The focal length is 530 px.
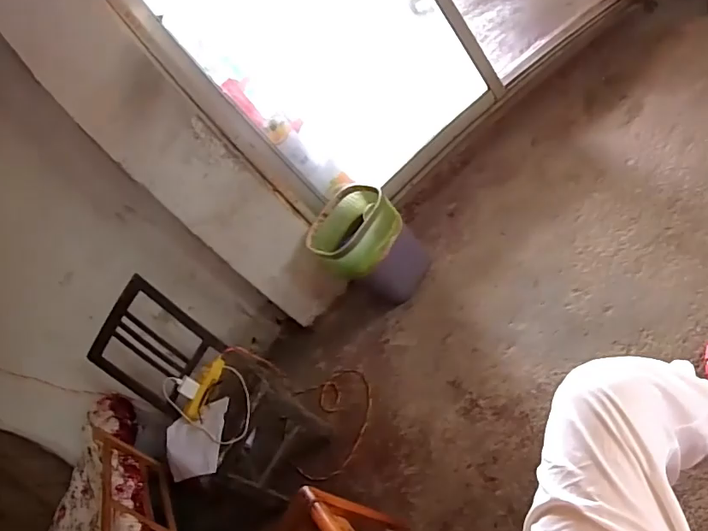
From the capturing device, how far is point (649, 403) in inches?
21.64

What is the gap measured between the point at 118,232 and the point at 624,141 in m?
1.509

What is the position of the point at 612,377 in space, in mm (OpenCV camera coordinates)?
(304, 135, 563)

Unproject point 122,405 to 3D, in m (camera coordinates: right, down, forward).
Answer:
(-0.845, 0.431, 1.667)

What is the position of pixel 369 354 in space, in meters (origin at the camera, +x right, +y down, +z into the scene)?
(0.044, 0.270, 1.620)

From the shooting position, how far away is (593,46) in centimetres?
177.6

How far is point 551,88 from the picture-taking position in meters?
1.730

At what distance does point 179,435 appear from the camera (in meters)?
1.417

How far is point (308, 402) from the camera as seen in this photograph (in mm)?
1704

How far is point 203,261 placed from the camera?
1601mm

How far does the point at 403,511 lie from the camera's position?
3.944 feet

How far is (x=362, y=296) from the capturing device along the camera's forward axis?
1758 mm

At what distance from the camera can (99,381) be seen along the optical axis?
1.533 metres
